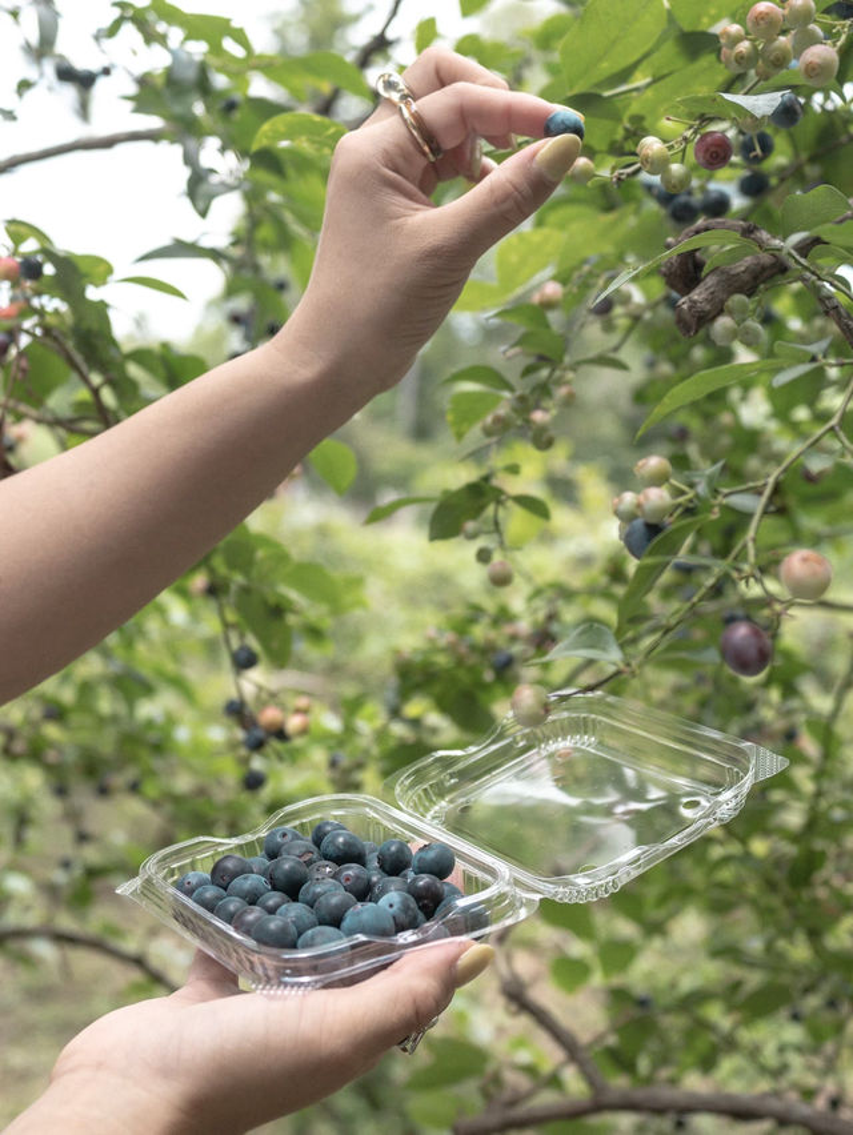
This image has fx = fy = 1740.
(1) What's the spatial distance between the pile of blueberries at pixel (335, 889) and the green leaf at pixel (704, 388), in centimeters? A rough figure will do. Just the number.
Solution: 20
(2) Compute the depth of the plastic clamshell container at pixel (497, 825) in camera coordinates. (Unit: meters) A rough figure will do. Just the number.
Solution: 0.64
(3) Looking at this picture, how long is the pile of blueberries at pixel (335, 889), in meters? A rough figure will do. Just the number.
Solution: 0.10
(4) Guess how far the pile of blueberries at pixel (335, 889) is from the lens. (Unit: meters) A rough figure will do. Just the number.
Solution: 0.56
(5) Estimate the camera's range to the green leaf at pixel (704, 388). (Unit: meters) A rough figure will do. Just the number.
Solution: 0.57
